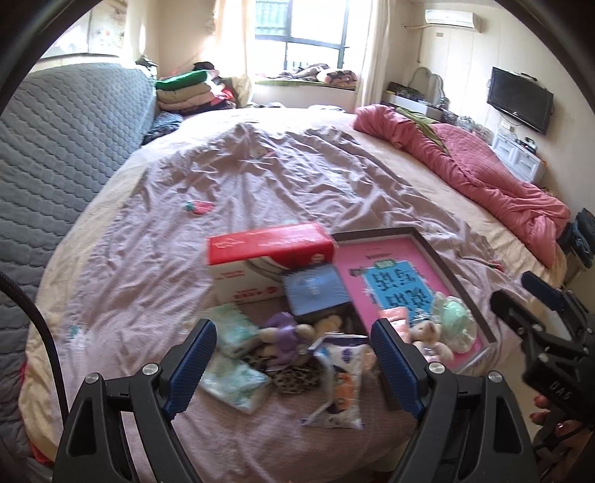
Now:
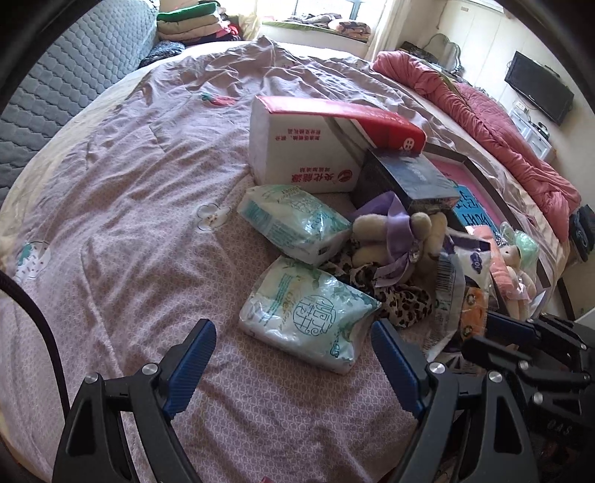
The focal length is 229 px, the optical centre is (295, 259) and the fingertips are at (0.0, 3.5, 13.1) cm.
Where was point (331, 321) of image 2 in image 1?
[236, 387]
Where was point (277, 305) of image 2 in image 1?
[215, 377]
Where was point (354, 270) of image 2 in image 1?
[260, 360]
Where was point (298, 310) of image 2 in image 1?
[223, 381]
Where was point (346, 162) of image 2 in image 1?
[268, 283]
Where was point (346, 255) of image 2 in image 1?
[259, 349]
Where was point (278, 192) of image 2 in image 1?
[219, 314]
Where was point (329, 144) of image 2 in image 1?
[251, 276]
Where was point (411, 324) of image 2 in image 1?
[300, 392]
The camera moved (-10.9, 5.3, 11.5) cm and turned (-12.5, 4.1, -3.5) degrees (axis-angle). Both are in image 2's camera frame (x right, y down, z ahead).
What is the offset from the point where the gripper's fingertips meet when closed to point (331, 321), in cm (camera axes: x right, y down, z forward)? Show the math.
In image 1: (236, 387)
Lens distortion: too large to triangulate
Depth by eye ≈ 12.6 cm
Right of the camera = (x - centre x) · depth / focal length = (331 - 295) · 12.6 / 229 = 2.0 cm
Down from the camera = (y - centre y) · depth / focal length = (321 - 259) · 12.6 / 229 = 3.4 cm
Offset = (right, down, depth) - fingertips = (2.0, 3.4, 12.6) - (0.0, 3.5, 13.1) = (2.0, -0.1, -0.5) cm
Would closing now pinch that exact spot? maybe
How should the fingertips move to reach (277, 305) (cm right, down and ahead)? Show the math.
In image 1: (215, 377)
Lens distortion: too large to triangulate
Depth by eye ≈ 13.7 cm
Right of the camera = (x - centre x) · depth / focal length = (277 - 295) · 13.7 / 229 = -1.1 cm
Down from the camera = (y - centre y) · depth / focal length = (305 - 259) · 13.7 / 229 = 2.8 cm
Offset = (right, down, depth) - fingertips = (-1.1, 2.8, 13.7) - (0.0, 3.5, 13.1) = (-1.1, -0.7, 0.6) cm
Would closing now pinch that exact spot? maybe
